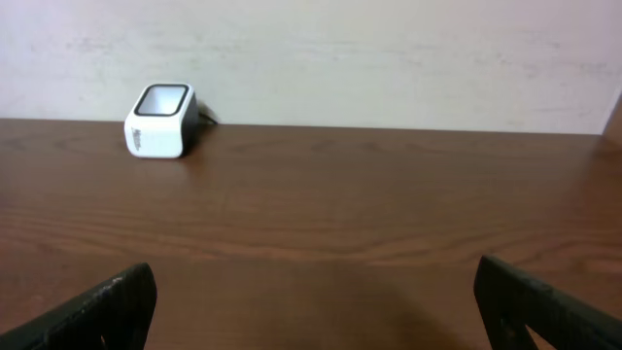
What's the camera depth reading for the spot at (x=172, y=227)? Use a full sentence. Answer: In camera coordinates, the spot at (x=172, y=227) has a depth of 14 inches.
How far from the camera would you say the spot at (x=231, y=217) is? Use a full sentence. Answer: The spot at (x=231, y=217) lies at roughly 15 inches from the camera.
Please tell me the depth of the spot at (x=592, y=209) as seen from the camera. Use a full sentence. Answer: The z-distance from the camera to the spot at (x=592, y=209) is 16 inches.
Is it the spot at (x=120, y=34) or the spot at (x=520, y=283) that's closer to the camera? Use a full sentence. Answer: Of the spot at (x=120, y=34) and the spot at (x=520, y=283), nearest the camera position is the spot at (x=520, y=283).
Okay, the spot at (x=550, y=113) versus the spot at (x=185, y=269): which one's closer to the camera? Use a full sentence. Answer: When the spot at (x=550, y=113) and the spot at (x=185, y=269) are compared by distance to the camera, the closer is the spot at (x=185, y=269).
